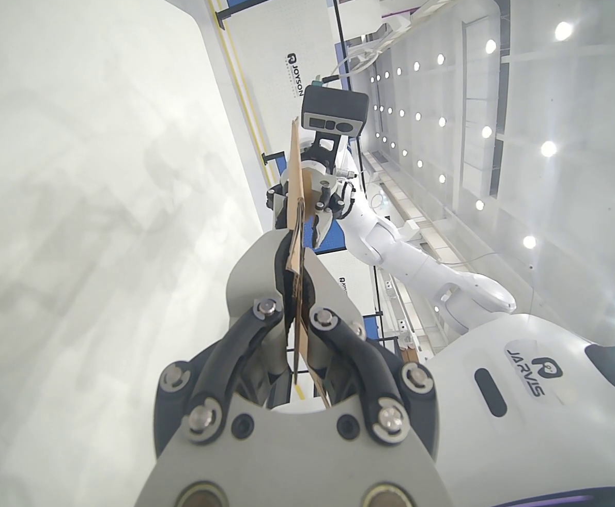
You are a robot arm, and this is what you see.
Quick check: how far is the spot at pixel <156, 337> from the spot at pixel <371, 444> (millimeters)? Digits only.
300
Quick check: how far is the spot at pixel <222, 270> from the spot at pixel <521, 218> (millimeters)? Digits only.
5049
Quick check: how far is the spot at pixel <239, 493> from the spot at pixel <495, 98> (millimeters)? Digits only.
5561
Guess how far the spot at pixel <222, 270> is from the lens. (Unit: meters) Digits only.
0.469
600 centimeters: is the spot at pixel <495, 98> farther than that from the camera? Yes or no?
no
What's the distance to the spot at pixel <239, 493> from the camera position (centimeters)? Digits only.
4.6
